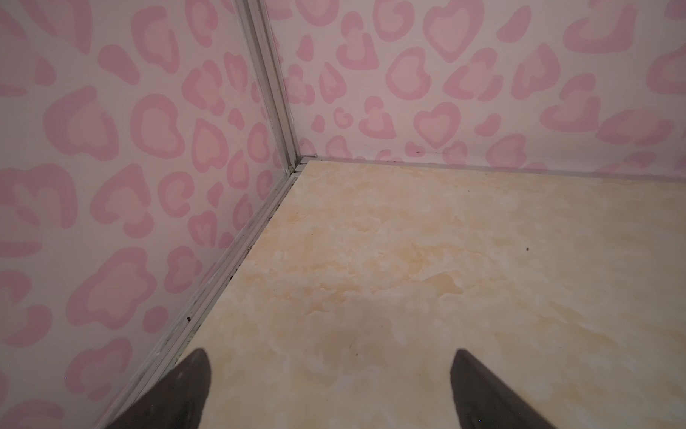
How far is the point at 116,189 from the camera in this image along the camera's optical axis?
0.267 m

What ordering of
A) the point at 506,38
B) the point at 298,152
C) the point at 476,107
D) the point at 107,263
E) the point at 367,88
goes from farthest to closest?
the point at 298,152 > the point at 367,88 > the point at 476,107 > the point at 506,38 > the point at 107,263

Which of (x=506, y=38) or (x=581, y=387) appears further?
(x=506, y=38)

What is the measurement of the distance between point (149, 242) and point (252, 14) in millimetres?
356

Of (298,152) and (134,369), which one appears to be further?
(298,152)

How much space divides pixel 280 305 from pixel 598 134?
501 mm

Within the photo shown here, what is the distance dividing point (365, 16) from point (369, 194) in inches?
9.71

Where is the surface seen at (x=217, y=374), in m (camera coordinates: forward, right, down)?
(0.254, -0.131, 0.156)

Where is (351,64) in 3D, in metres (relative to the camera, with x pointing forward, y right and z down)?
(0.429, 0.012, -0.234)

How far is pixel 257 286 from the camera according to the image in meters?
0.325

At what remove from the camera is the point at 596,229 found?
0.330m

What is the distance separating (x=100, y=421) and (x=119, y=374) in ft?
0.161

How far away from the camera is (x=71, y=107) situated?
0.225 meters

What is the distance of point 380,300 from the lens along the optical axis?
0.293m

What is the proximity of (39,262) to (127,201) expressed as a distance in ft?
0.295

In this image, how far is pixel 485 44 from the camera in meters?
0.366

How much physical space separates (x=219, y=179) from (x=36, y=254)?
225 millimetres

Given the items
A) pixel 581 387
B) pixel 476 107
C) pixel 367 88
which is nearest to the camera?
pixel 581 387

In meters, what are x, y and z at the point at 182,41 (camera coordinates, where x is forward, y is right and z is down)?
(0.320, -0.210, -0.210)

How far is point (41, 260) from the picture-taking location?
0.702 ft

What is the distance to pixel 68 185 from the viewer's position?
8.99 inches

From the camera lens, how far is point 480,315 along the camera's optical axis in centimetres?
27.1

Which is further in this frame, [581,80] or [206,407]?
[581,80]
